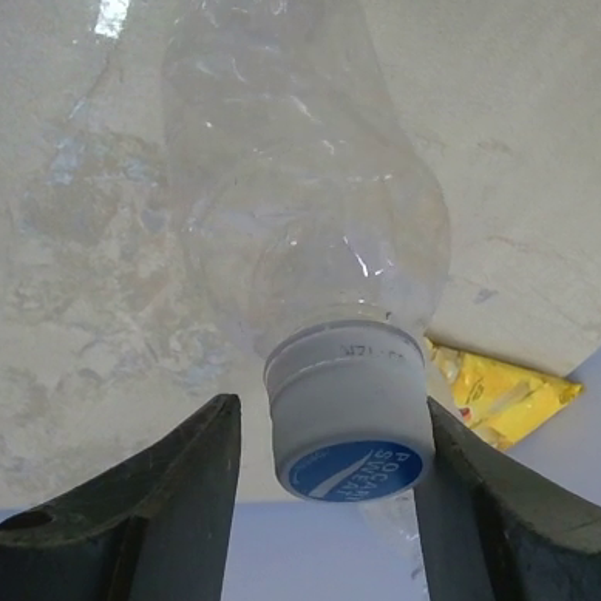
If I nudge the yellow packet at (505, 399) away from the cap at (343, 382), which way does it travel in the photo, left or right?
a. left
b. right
b
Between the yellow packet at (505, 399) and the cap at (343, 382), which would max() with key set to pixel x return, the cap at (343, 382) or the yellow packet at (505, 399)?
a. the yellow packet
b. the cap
a
